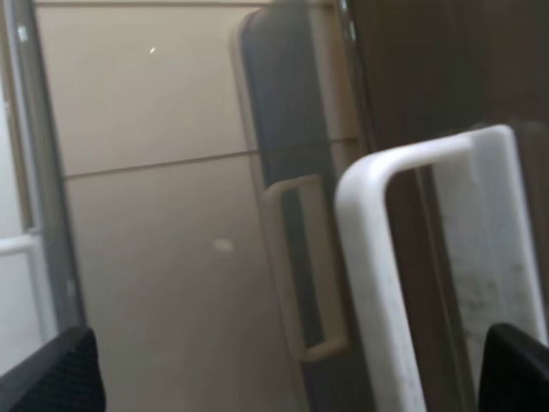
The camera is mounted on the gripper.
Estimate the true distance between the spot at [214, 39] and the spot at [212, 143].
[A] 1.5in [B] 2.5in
B
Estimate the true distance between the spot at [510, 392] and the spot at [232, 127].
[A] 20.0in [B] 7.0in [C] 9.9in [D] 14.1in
C
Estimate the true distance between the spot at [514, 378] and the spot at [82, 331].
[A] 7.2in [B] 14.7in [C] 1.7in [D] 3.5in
D
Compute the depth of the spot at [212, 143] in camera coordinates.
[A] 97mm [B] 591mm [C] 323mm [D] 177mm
C
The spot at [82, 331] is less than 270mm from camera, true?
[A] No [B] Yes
B
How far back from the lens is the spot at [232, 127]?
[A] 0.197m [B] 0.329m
B
